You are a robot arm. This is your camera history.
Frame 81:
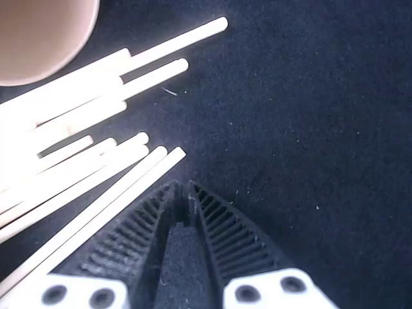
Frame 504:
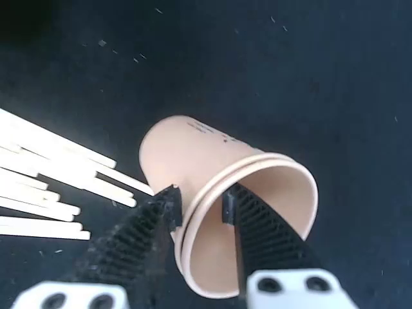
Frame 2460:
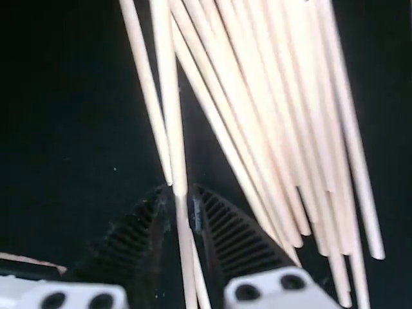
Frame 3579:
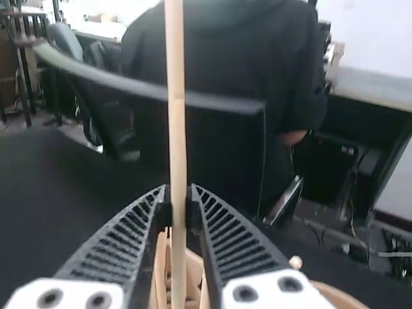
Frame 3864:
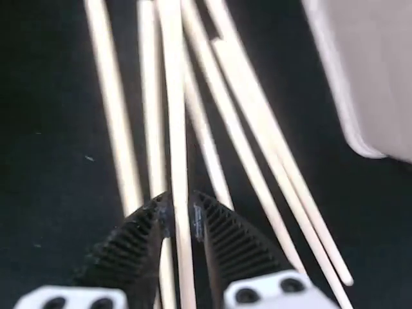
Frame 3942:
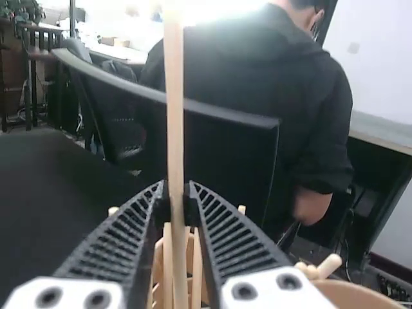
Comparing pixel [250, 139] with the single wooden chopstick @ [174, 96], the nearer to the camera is the single wooden chopstick @ [174, 96].
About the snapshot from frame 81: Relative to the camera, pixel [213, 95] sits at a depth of 137 mm.
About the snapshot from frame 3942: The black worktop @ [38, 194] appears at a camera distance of 442 mm.
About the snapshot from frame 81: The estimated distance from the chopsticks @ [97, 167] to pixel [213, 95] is 65 mm.
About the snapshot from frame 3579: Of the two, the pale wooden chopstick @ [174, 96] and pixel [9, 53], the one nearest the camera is the pale wooden chopstick @ [174, 96].
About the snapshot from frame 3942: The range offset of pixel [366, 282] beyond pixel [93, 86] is 735 mm.
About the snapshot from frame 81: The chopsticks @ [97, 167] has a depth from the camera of 140 mm.
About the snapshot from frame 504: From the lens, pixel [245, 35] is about 204 mm away.
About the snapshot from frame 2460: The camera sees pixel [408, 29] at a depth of 138 mm.
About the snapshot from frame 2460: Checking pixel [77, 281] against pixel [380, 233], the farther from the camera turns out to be pixel [380, 233].
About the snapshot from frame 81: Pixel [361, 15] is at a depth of 131 mm.
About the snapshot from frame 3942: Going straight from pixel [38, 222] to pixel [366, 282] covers 1398 mm.
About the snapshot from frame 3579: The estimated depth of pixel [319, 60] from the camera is 467 mm.
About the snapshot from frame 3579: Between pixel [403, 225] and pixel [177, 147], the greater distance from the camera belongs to pixel [403, 225].
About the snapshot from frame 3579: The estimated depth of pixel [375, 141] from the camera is 1198 mm.
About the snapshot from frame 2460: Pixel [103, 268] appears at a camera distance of 86 mm.
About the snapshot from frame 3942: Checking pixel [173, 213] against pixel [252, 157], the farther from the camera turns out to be pixel [252, 157].
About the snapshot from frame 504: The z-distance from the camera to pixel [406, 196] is 272 mm.
